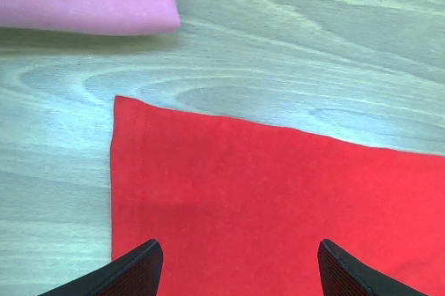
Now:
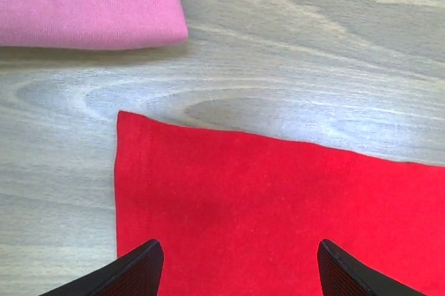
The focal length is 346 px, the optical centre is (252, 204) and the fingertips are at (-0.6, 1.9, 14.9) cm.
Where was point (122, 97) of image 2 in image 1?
[118, 83]
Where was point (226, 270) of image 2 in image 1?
[214, 247]
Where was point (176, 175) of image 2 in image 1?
[168, 157]
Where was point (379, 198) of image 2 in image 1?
[356, 181]
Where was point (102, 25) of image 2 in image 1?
[104, 12]
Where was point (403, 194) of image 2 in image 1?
[378, 177]
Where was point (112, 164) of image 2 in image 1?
[108, 145]
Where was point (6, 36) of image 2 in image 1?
[18, 17]
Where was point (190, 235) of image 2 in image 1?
[181, 214]
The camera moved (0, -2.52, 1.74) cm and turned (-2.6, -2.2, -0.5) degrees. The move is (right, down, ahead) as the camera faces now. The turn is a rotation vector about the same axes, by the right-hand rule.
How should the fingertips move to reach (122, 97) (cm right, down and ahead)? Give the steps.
Match in image 1: (118, 83)
Lens distortion: small
Corrected for the turn = (118, 83) rotated by (2.6, 2.2, 0.5) degrees = (132, 66)
Shift in y = 66 - 97 = -31 px
Pixels from centre = 66 - 204 = -138 px
Depth = (focal length * move down - pixels from centre * move ahead) / shift = (346 * (-2.52) - (-138) * 1.74) / (-31) = (-871.92 - (-240.12)) / (-31) = -631.8 / (-31) = 20.4 cm
Right of the camera = (x - centre x) * depth / focal length = (122 - 252) * 20.4 / 346 = -7.7 cm
Down from the camera = (y - centre y) * depth / focal length = (97 - 204) * 20.4 / 346 = -6.3 cm
Offset = (right, down, depth) - fingertips = (-7.7, -6.3, 20.4) - (-0.6, 1.9, 14.9) = (-7.1, -8.2, 5.5) cm
Between the fingers? no
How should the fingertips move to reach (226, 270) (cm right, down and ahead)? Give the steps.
Match in image 1: (214, 247)
Lens distortion: small
Corrected for the turn = (214, 247) rotated by (2.6, 2.2, 0.5) degrees = (227, 231)
Shift in y = 231 - 270 = -39 px
Pixels from centre = 231 - 204 = 27 px
Depth = (focal length * move down - pixels from centre * move ahead) / shift = (346 * (-2.52) - 27 * 1.74) / (-39) = (-871.92 - 46.98) / (-39) = -918.9 / (-39) = 23.6 cm
Right of the camera = (x - centre x) * depth / focal length = (226 - 252) * 23.6 / 346 = -1.8 cm
Down from the camera = (y - centre y) * depth / focal length = (270 - 204) * 23.6 / 346 = 4.5 cm
Offset = (right, down, depth) - fingertips = (-1.8, 4.5, 23.6) - (-0.6, 1.9, 14.9) = (-1.2, 2.6, 8.7) cm
Between the fingers? no
